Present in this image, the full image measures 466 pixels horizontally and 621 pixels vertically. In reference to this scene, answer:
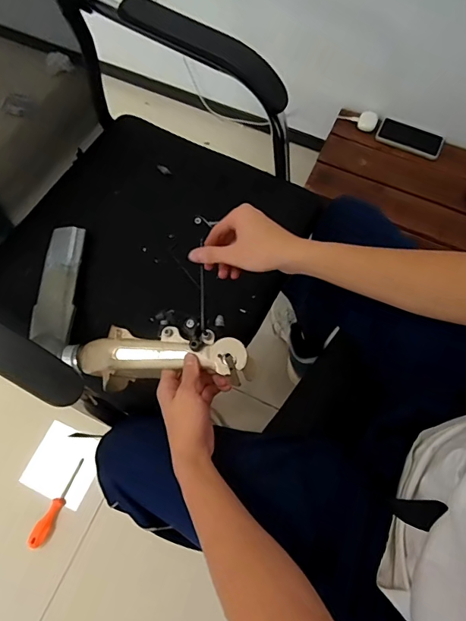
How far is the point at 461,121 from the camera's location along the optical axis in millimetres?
1034

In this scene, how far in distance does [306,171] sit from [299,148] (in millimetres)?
75

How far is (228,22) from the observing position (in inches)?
40.21

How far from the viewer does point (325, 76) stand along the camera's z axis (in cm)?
109.6

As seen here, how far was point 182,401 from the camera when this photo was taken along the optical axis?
0.485 m

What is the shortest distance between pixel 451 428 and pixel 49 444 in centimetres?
90.1

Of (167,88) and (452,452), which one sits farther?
(167,88)

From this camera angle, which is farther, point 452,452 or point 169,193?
point 169,193

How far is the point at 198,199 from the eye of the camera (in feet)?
2.546

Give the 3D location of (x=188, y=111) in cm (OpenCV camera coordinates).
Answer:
(-14.9, -66.8, 143.2)

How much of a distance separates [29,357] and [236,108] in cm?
114.0

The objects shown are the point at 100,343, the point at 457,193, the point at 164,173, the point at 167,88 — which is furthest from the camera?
the point at 167,88

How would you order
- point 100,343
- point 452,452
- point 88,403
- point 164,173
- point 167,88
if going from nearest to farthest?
point 452,452 < point 88,403 < point 100,343 < point 164,173 < point 167,88

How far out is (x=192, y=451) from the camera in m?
0.460

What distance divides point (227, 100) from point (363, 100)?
1.416 ft

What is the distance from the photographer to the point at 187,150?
0.772 m

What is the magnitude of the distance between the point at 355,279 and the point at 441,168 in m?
0.805

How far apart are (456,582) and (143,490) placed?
14.08 inches

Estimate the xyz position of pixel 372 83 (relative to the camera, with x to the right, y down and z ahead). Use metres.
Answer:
(0.345, -0.564, 1.055)

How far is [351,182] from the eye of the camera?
108.6cm

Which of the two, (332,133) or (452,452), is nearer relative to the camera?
(452,452)

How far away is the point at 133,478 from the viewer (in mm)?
538

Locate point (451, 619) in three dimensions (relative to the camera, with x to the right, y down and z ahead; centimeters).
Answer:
(14.4, 20.4, 28.0)
